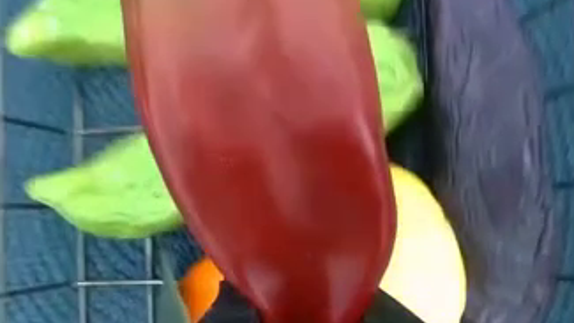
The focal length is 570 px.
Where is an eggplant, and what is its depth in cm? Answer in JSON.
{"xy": [484, 133], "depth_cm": 16.3}
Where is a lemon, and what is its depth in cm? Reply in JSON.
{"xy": [424, 260], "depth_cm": 15.2}
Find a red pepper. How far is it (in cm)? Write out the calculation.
Pixel: (260, 150)
Edges: (181, 210), (385, 166)
Span in pixels = √((385 − 181)² + (210 − 166)²) = 209 px
True span ≈ 3.2 cm
Distance from the camera = focal length × true span / span in pixels = 570 × 3.2 / 209 = 8.7 cm
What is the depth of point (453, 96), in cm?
16.8
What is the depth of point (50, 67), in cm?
22.0
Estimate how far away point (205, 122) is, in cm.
8.6
